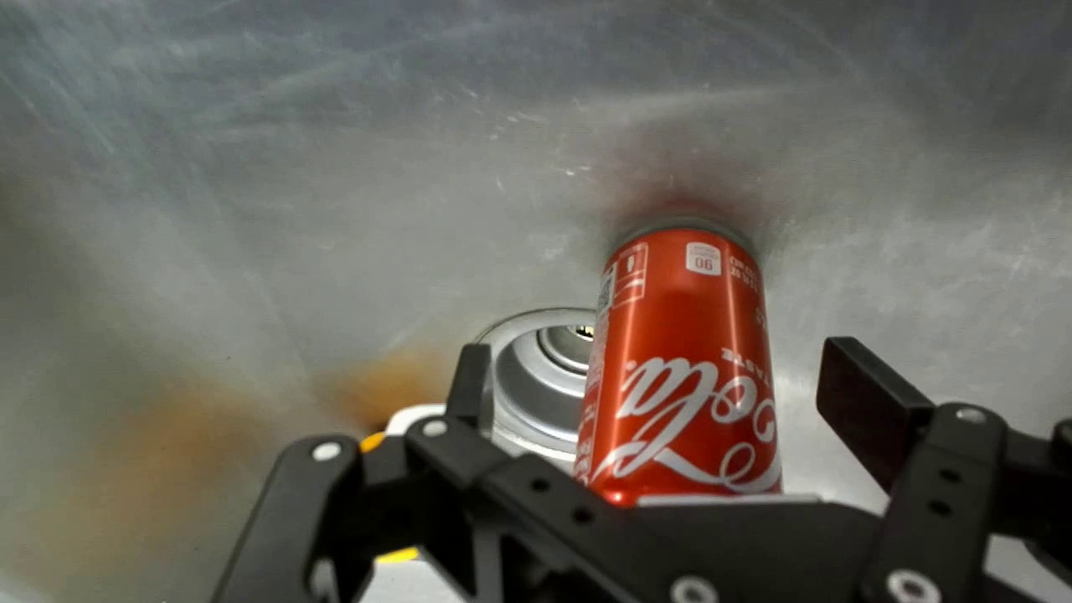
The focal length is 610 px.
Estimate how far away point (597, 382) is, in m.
0.182
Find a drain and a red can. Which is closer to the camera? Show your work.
Drain: at (544, 382), depth ≈ 33.0 cm
Red can: at (683, 369), depth ≈ 16.6 cm
Comparison: 16.6 < 33.0
Closer: red can
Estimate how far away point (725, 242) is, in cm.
20.3
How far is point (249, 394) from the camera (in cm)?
29.9
